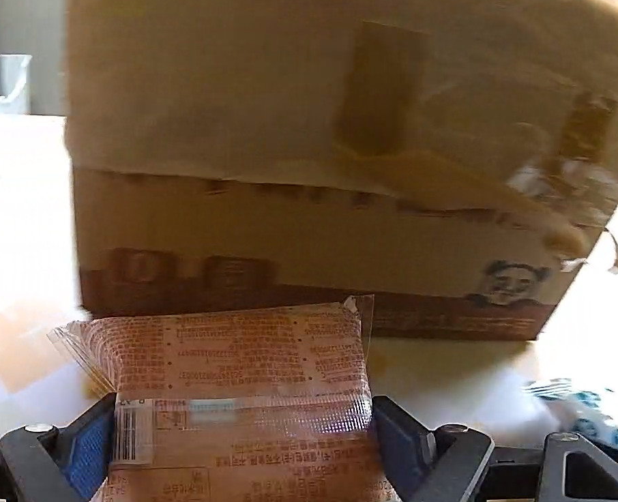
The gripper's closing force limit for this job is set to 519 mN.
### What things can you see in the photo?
There is a cardboard box, a brown printed packet, a blue-and-white wrapper, a pale container at the edge, and a dark gripper on a light surface.

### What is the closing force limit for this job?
The closing force limit is 519 mN.

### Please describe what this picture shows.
A dark gripper is at a printed packet in front of a taped cardboard box on a light surface, with a blue-and-white wrapper off to the right.

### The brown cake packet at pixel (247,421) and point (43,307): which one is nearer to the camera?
I'd say the brown cake packet at pixel (247,421).

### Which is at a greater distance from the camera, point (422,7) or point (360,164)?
point (360,164)

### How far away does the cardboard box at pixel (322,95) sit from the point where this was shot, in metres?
Estimated at 0.189 metres.

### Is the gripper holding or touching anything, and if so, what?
It appears to be holding a brown printed plastic packet between its jaws.

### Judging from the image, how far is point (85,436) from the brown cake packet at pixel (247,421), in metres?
They're about 0.045 metres apart.

